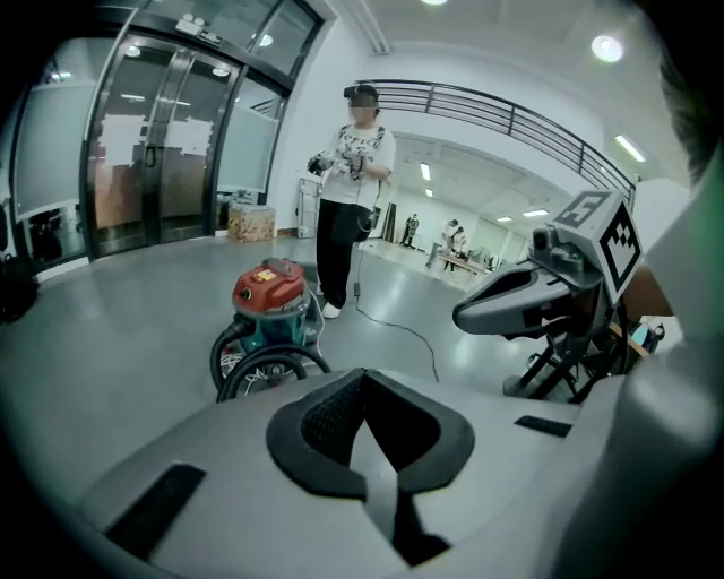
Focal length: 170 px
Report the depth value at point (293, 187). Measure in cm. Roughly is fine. Approx. 267 centimeters.
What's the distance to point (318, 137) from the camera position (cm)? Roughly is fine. Approx. 252 centimeters.
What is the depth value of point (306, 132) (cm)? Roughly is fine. Approx. 226 centimeters.
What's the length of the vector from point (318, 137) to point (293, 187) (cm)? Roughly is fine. Approx. 108 centimeters.
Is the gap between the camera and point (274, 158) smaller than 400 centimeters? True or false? True.
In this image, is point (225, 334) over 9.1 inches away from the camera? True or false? True.
